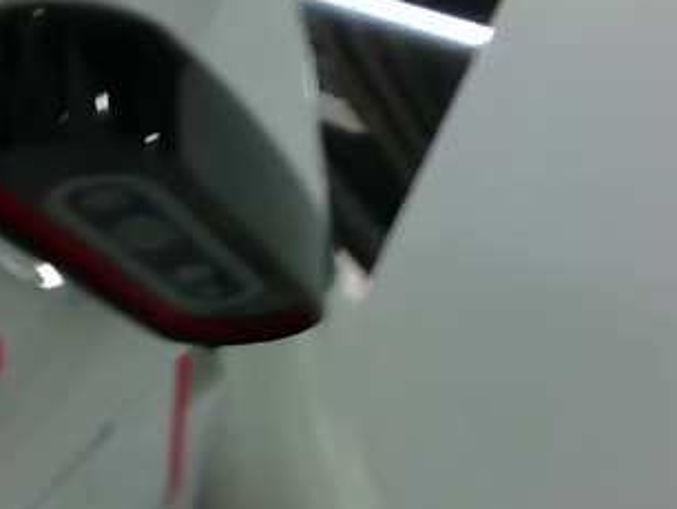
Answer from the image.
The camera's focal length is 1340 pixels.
please estimate depth for the spot at pixel (x=142, y=434)
A. 175.7 centimetres
B. 41.5 centimetres
C. 85.4 centimetres
B
Depth estimate for the spot at pixel (x=587, y=233), please.
A. 340.4 centimetres
B. 86.3 centimetres
C. 171.4 centimetres
D. 676.2 centimetres
B
Could you estimate how far the spot at pixel (x=651, y=34) is from the camera?
A. 89.0 centimetres
B. 19.6 centimetres
C. 32.5 centimetres
D. 53.8 centimetres
A
Out of the spot at pixel (x=268, y=74) and the spot at pixel (x=452, y=321), which one is the farther away?
A. the spot at pixel (x=452, y=321)
B. the spot at pixel (x=268, y=74)
A
How far off is the spot at pixel (x=142, y=434) from the spot at pixel (x=452, y=321)?
A. 48.0 centimetres
B. 76.0 centimetres
C. 30.4 centimetres
A
Tell me the distance from the viewpoint to the spot at pixel (x=372, y=29).
A. 247.6 centimetres
B. 1151.0 centimetres
C. 2482.0 centimetres
D. 533.8 centimetres
D
If you stretched a string from the spot at pixel (x=372, y=29) straight to the spot at pixel (x=622, y=490), how long would it be?
A. 464.3 centimetres
B. 2189.6 centimetres
C. 1008.3 centimetres
A
Give the depth of the spot at pixel (x=622, y=490) relative to the camera.
A. 42.4 centimetres
B. 22.3 centimetres
C. 80.8 centimetres
D. 11.7 centimetres
C
